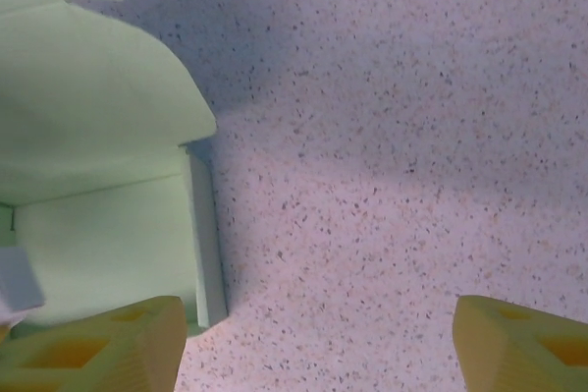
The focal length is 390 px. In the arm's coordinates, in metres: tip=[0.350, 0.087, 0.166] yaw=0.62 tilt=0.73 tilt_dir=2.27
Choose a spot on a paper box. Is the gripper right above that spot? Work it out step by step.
Paper box: pixel (100, 108)
Going straight down, the gripper lands at: (336, 291)
Error right in the image: about -0.114 m
Error up in the image: about 0.092 m
Image right, in the arm's axes = (cos(yaw), sin(yaw)) = (cos(0.62), sin(0.62)) = (0.814, 0.581)
Image up, in the arm's axes = (-sin(yaw), cos(yaw)) = (-0.581, 0.814)
Move = error right * image right + error up * image up = -0.114 * (0.814, 0.581) + 0.092 * (-0.581, 0.814) = (-0.146, 0.009) m
New position = tip + move = (0.350, 0.087) + (-0.146, 0.009) = (0.204, 0.096) m
Distance to move = sqrt((-0.146)^2 + 0.009^2) = 0.146 m
Lined up (within 0.02 m)? 0.146 >= 0.02, so no
